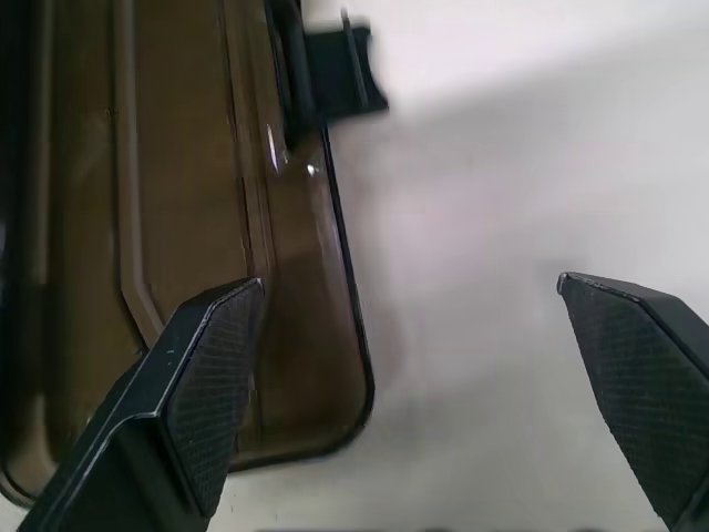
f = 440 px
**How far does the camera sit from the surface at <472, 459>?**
9.7 centimetres, roughly.

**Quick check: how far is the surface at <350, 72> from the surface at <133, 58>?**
Best guess: 6.2 centimetres.

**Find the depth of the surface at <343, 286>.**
The camera is 10.8 centimetres from the surface at <343, 286>.

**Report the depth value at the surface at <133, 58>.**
Roughly 12.2 centimetres.

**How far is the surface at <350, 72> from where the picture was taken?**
Looks like 12.1 centimetres.

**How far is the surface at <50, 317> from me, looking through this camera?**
Close to 10.1 centimetres.

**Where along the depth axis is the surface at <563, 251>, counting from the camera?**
It's roughly 11.2 centimetres from the lens.

